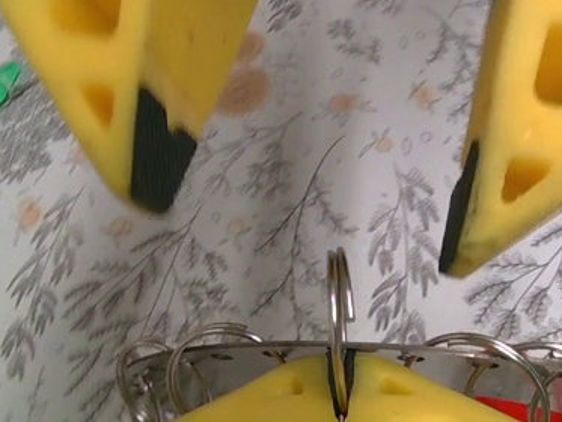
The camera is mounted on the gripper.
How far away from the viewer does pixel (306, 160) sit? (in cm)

31.9 cm.

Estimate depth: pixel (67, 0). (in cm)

8.2 cm.

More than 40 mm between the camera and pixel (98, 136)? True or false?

True.

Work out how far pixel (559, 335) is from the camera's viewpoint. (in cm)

23.5 cm.

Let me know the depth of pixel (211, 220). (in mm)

316 mm.

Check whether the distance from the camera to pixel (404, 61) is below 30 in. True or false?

True.

